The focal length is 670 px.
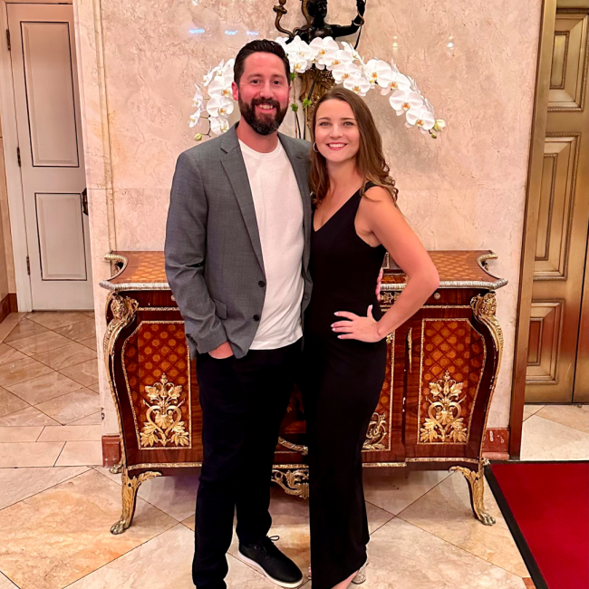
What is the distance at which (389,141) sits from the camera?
284 centimetres

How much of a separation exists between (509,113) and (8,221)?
13.5 feet

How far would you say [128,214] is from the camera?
2.86 m

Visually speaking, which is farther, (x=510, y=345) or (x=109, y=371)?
(x=510, y=345)

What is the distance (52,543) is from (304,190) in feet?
5.42

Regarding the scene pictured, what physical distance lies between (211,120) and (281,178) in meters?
0.65

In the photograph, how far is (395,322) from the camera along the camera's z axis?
194 centimetres

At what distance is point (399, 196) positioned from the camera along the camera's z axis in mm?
2914

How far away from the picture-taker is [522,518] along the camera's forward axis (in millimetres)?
2674

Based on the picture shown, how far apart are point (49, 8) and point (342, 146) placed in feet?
13.5

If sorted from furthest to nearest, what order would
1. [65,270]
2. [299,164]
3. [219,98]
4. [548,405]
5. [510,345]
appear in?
1. [65,270]
2. [548,405]
3. [510,345]
4. [219,98]
5. [299,164]

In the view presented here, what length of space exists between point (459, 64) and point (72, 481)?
8.07 feet

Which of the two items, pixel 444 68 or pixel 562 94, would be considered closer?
pixel 444 68

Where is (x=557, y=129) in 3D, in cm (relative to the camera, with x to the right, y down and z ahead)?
(135, -85, 341)

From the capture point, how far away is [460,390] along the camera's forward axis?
2.60 metres

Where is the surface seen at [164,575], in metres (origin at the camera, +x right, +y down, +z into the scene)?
(-0.46, 0.99, 2.35)

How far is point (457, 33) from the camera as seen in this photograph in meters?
2.76

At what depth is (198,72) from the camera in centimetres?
274

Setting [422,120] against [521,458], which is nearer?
[422,120]

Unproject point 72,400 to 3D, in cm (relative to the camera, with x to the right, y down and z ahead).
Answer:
(-127, 60, 381)

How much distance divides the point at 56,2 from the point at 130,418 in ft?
12.5

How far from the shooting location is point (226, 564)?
215 centimetres

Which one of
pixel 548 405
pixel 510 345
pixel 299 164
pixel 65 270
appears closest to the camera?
pixel 299 164
